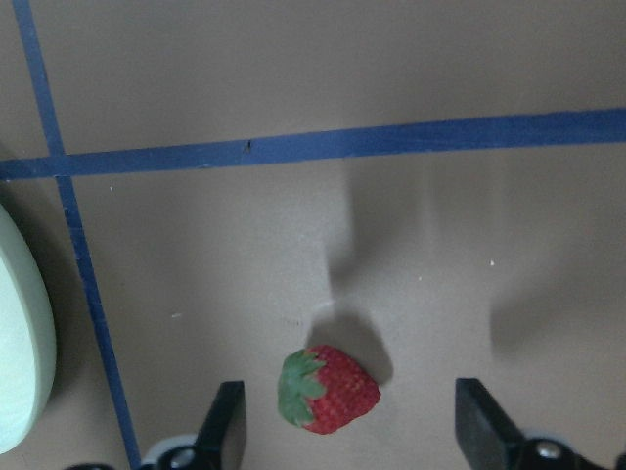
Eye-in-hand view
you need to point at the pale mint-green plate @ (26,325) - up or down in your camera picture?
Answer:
In the picture, up.
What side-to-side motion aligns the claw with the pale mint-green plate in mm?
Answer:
Roughly 145 mm left.
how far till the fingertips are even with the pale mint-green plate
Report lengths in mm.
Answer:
47 mm along the approach axis.
